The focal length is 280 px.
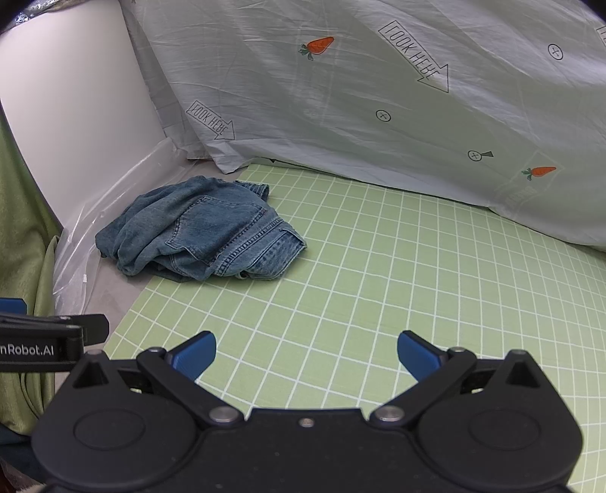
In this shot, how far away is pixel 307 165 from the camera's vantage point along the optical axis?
586mm

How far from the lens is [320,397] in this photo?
30.6 cm

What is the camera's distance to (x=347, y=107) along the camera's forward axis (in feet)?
1.547

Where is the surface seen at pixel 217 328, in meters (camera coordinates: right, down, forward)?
(-0.128, 0.084, 0.367)

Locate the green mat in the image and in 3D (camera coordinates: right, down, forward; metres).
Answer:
(398, 265), at (0.137, -0.003, 0.425)

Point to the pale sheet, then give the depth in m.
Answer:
(378, 114), 0.459 m

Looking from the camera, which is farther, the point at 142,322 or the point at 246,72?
the point at 246,72

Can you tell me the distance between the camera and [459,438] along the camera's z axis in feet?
0.145

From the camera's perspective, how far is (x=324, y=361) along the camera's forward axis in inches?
13.23

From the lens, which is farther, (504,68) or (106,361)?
(504,68)

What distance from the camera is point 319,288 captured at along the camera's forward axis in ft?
1.334

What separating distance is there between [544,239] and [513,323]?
275 mm

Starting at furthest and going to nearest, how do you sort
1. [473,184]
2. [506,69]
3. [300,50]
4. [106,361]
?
[473,184] > [300,50] > [506,69] > [106,361]

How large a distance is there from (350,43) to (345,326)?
0.455m

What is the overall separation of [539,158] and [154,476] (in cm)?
63.0

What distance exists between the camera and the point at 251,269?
39.1 centimetres

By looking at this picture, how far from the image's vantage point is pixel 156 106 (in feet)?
1.797

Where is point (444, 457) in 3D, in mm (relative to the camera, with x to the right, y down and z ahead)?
(25, 36, 40)

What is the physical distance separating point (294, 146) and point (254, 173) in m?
0.108
